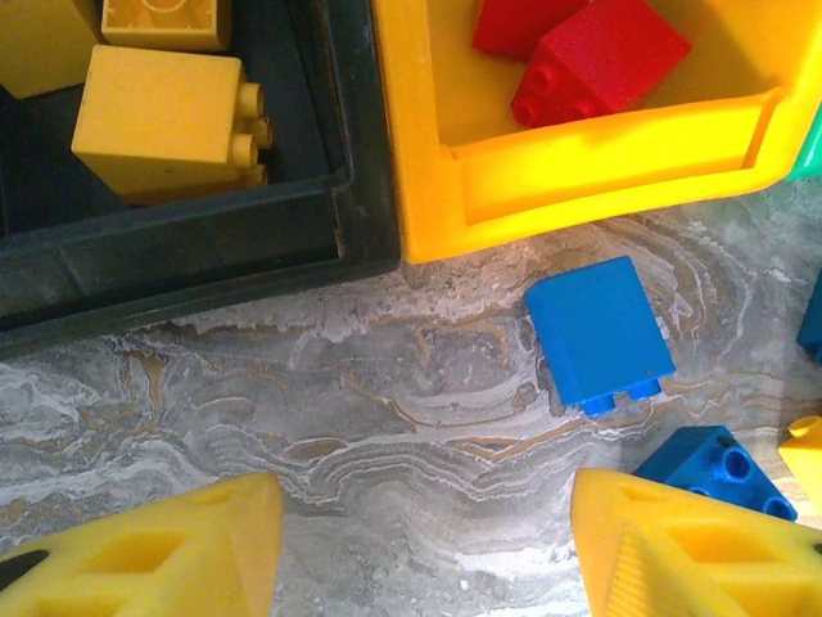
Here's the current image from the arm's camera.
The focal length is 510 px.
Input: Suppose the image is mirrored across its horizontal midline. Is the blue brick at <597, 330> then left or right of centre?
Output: Right.
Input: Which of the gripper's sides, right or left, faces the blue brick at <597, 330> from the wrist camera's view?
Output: Right.
